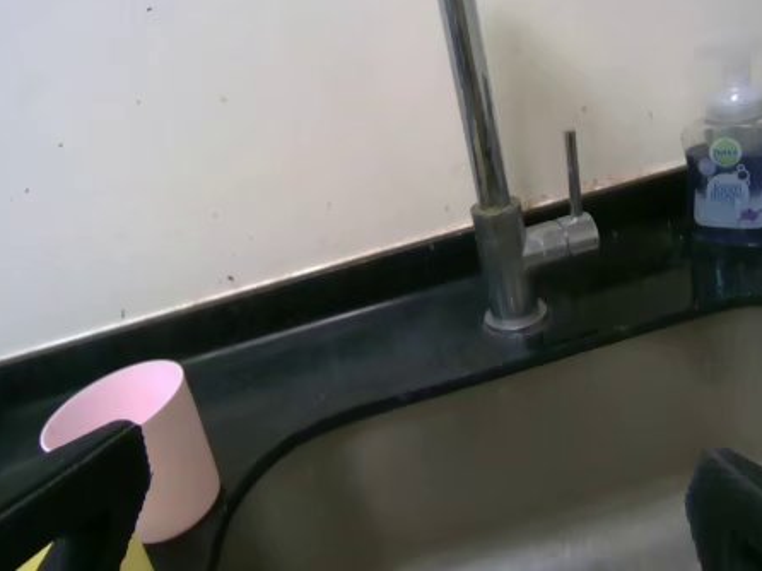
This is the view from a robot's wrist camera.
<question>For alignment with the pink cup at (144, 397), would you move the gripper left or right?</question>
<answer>left</answer>
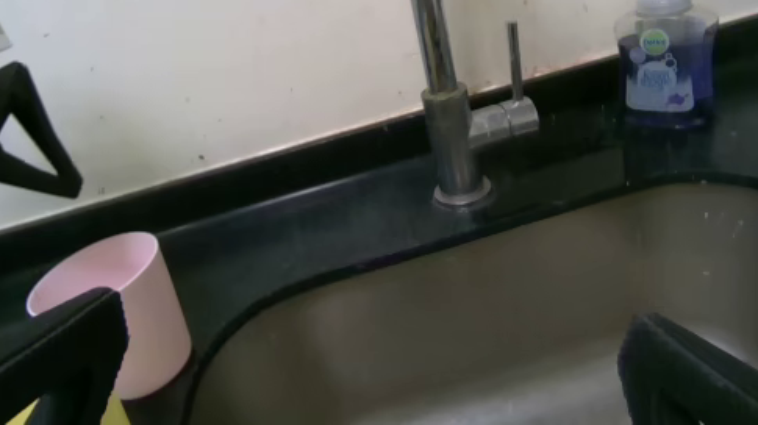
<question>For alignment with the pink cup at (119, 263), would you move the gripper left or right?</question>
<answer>left</answer>
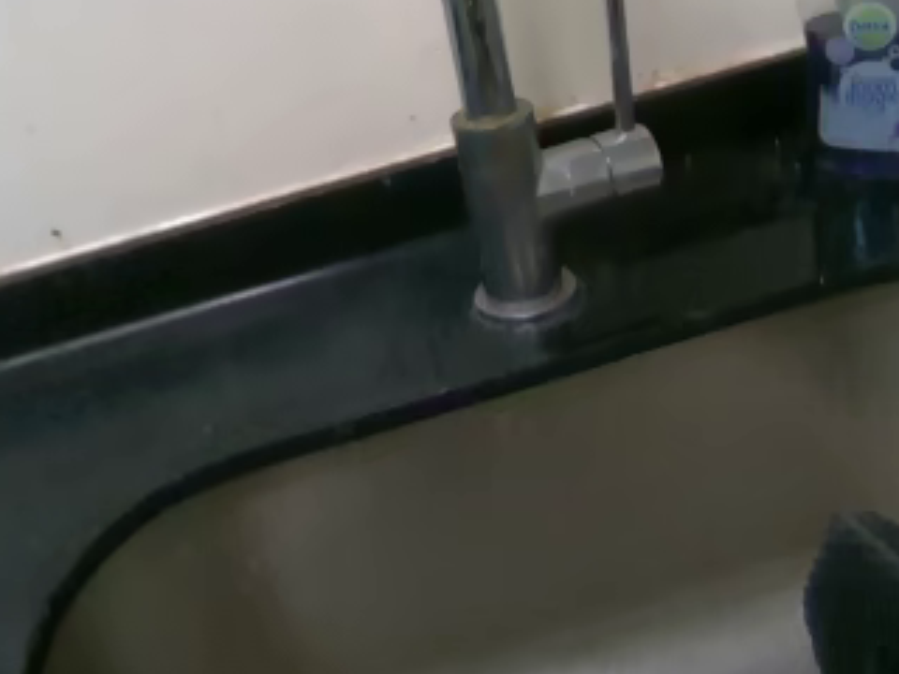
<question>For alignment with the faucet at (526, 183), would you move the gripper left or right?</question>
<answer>right</answer>
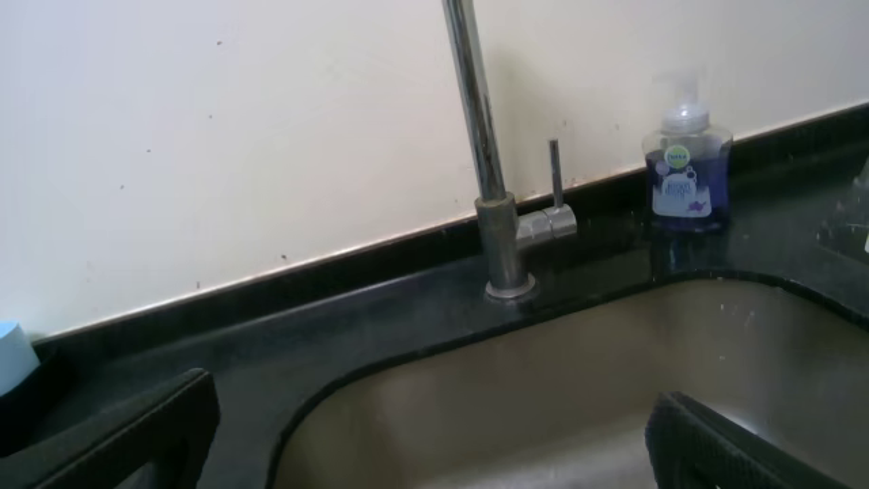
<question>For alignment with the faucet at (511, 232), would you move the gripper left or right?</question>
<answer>right</answer>
